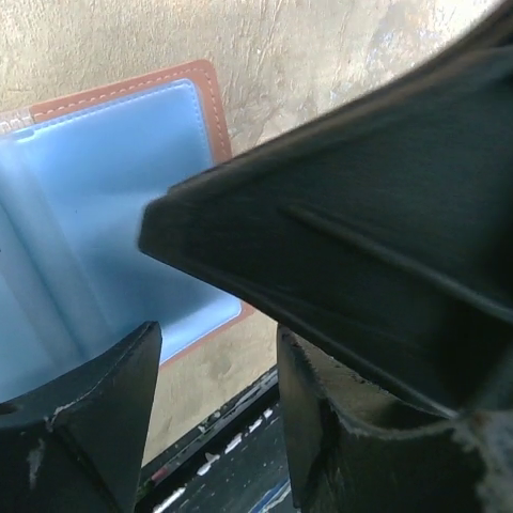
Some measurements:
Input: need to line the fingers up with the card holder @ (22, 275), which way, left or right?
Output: Left.
